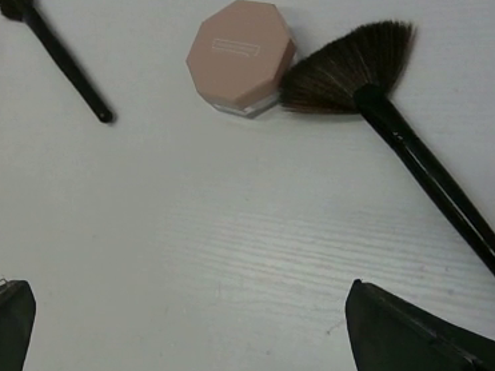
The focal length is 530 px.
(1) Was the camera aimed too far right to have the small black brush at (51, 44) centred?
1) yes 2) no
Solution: 1) yes
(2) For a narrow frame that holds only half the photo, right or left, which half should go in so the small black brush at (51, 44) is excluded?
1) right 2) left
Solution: 1) right
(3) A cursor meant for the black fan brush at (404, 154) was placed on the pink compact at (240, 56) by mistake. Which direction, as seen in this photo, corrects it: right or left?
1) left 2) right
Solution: 2) right
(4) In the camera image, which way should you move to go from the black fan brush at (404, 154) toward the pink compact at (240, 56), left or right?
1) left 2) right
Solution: 1) left
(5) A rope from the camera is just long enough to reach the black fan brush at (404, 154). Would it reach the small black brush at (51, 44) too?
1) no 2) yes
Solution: 1) no
